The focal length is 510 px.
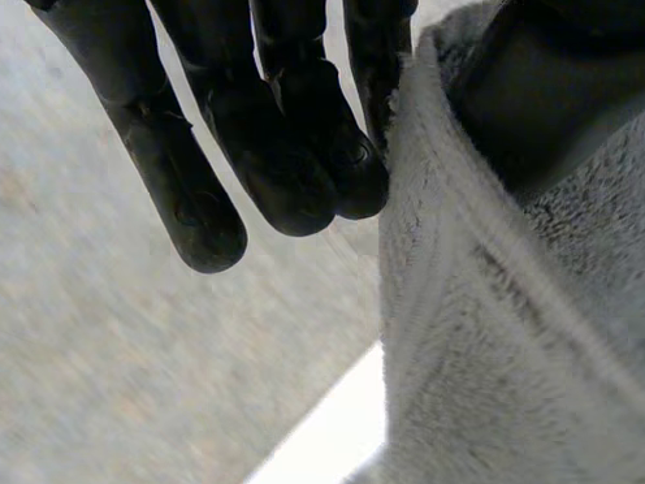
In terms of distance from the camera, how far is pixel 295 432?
603mm

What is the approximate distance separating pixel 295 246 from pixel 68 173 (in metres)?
0.266

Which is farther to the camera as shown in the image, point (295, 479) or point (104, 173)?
point (104, 173)

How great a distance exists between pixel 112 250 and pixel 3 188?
12.1 cm

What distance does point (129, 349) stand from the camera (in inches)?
22.20

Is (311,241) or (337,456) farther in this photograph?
(311,241)

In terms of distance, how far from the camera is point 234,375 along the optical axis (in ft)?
1.964

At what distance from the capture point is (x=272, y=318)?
626 millimetres

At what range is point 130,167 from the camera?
1.960ft

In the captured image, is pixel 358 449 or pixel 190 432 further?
pixel 190 432

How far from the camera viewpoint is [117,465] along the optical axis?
542 millimetres

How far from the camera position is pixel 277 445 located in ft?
1.974

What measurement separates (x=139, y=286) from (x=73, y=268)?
6.8 cm

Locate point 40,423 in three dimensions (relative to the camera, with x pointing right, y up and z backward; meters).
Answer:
(-0.282, -0.183, -0.524)

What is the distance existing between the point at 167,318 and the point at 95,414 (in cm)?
12.1

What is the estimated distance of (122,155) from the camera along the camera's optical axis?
59.7cm

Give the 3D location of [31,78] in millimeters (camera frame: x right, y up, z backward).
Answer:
(-313, 176, -577)

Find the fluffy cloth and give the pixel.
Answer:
(527, 374)
